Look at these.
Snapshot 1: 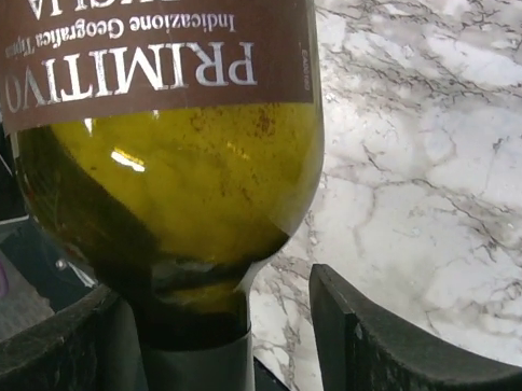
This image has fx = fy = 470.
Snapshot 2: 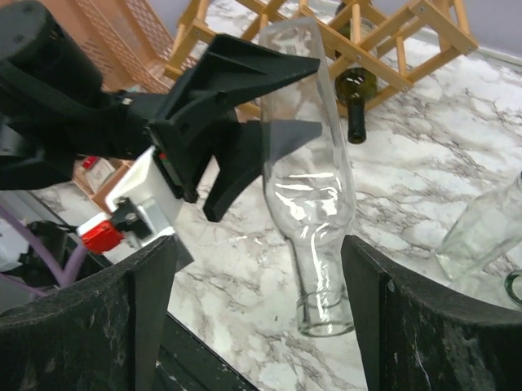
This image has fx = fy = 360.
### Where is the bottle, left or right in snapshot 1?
left

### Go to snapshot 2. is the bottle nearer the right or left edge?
right

